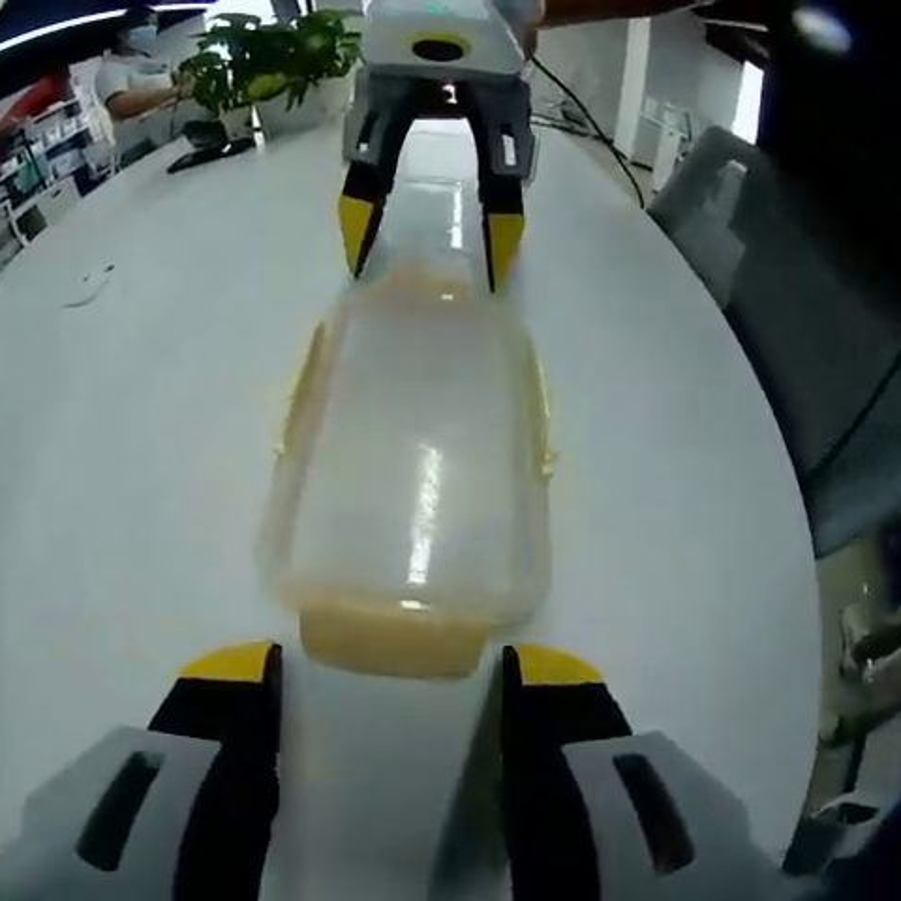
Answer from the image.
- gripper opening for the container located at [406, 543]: 4.6 inches
